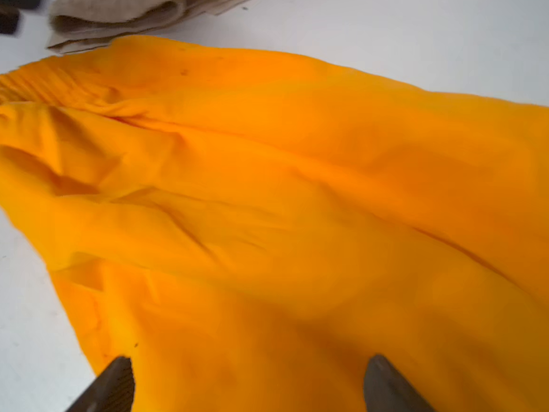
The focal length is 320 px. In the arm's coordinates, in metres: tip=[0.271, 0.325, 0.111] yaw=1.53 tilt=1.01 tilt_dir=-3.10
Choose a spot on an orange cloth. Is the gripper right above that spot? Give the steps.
Orange cloth: pixel (274, 215)
Going straight down, the gripper lands at: (270, 379)
Gap right in the picture ≈ 0.009 m
Gap up in the picture ≈ 0.067 m
Picture right, in the arm's axes = (cos(yaw), sin(yaw)) = (cos(1.53), sin(1.53)) = (0.041, 0.999)
Picture up, in the arm's axes = (-sin(yaw), cos(yaw)) = (-0.999, 0.041)
Move = gap right × picture right + gap up × picture up = 0.009 × (0.041, 0.999) + 0.067 × (-0.999, 0.041) = (-0.067, 0.012) m
Goal = tip + move = (0.271, 0.325) + (-0.067, 0.012) = (0.204, 0.337) m
Distance to move = √((-0.067)² + 0.012²) = 0.068 m
Lined up (within 0.02 m)? 0.068 ≥ 0.02, so no
